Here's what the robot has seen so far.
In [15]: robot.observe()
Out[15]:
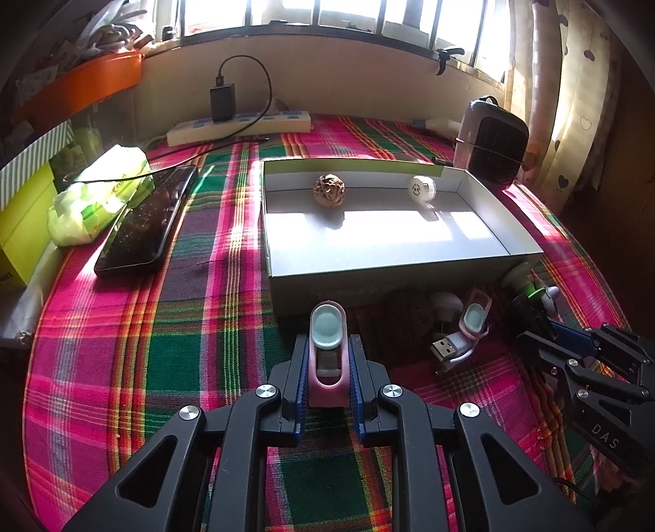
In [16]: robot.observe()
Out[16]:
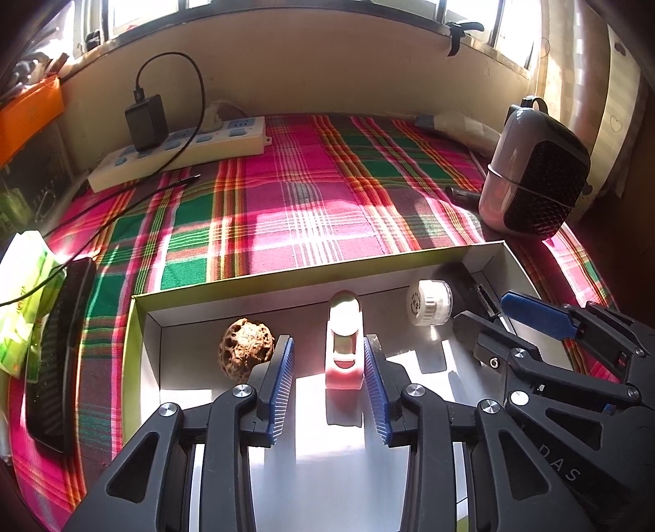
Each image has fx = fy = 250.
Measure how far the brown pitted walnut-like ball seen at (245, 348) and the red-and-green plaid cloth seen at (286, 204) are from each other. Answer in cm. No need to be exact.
14 cm
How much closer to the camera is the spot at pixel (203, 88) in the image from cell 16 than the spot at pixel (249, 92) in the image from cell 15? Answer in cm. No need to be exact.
20 cm
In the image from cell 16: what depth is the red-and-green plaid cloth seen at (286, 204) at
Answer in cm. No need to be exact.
20 cm
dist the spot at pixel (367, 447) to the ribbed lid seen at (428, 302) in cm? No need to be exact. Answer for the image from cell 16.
8 cm
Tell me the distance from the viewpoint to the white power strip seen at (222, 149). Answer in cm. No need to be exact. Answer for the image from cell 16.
24 cm
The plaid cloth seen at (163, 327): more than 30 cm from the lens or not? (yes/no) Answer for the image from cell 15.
no
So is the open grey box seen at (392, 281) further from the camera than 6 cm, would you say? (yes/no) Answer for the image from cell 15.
yes
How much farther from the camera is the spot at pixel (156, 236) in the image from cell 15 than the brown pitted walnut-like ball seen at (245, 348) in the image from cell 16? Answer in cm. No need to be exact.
7 cm
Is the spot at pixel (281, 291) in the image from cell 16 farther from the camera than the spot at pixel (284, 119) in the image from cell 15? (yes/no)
no
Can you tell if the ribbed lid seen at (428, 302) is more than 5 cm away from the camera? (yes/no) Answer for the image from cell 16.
yes
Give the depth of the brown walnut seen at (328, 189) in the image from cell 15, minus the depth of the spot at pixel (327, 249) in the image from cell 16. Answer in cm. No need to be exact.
3 cm
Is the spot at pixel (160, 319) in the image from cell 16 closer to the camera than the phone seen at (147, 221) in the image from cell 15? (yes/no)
yes
